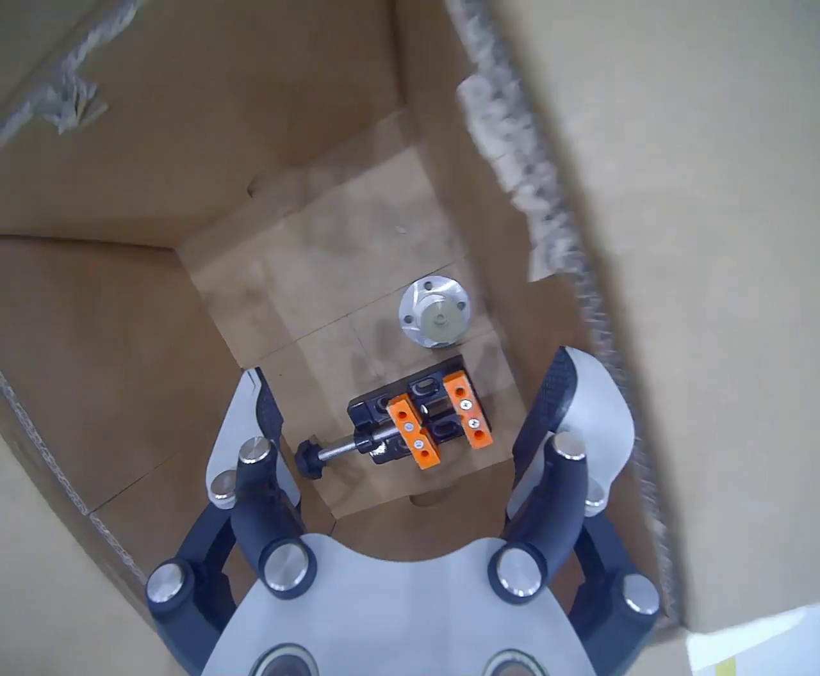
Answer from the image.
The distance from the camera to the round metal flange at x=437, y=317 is 242 millimeters.
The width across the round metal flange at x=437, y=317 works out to 57 millimeters.
